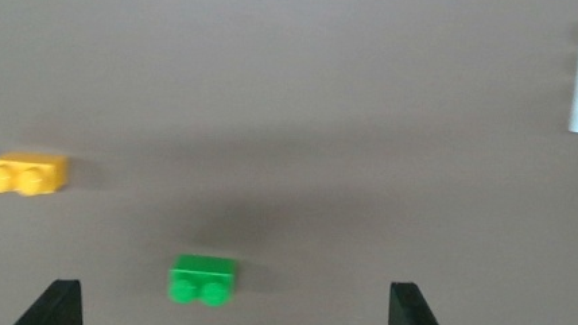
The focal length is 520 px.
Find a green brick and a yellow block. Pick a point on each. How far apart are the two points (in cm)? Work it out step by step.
Green brick: pixel (196, 278), depth: about 53.9 cm
Yellow block: pixel (31, 174), depth: about 51.6 cm
Gap across the image: about 19.4 cm
Depth gap = 53.9 - 51.6 = 2.3 cm
Distance = sqrt(gap across the image^2 + depth gap^2) = sqrt(19.4^2 + 2.3^2) = 19.5 cm
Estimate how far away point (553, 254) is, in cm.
57.9
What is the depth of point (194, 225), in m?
0.574
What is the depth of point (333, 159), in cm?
56.4
